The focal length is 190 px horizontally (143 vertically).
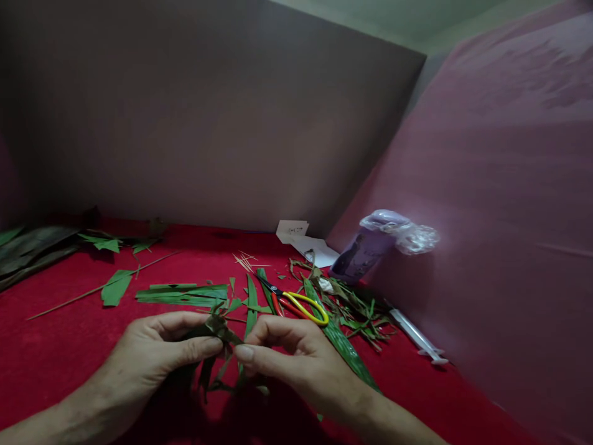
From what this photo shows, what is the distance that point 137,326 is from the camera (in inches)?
5.60

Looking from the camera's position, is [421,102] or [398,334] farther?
[421,102]

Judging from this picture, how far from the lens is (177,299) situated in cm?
27.7

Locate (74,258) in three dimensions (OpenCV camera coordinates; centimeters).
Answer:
(-41.6, 9.2, 27.3)

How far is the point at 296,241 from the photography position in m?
0.62

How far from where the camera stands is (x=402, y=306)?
44.7cm

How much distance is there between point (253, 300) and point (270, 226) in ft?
1.17

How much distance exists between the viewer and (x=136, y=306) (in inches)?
9.46

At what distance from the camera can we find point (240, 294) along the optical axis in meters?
0.34

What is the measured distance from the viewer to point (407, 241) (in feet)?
1.44

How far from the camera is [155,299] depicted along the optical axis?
26.2 centimetres

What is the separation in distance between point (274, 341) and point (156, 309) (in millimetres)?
195

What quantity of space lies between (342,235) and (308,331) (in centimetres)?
47.3

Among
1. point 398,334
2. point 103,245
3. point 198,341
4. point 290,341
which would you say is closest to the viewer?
point 198,341

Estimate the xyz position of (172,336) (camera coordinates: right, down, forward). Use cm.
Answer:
(-11.8, 15.0, 16.5)

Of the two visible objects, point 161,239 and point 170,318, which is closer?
point 170,318

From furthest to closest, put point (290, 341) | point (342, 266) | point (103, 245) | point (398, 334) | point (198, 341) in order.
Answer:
point (342, 266) > point (398, 334) > point (103, 245) > point (290, 341) > point (198, 341)

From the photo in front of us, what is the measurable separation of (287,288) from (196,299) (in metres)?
0.18

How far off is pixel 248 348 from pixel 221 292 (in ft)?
0.59

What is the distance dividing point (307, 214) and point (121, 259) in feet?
1.75

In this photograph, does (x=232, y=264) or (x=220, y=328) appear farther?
(x=232, y=264)

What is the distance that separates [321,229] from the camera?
0.69 meters

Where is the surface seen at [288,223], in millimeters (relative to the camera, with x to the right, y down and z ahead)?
(-27, 6, 663)
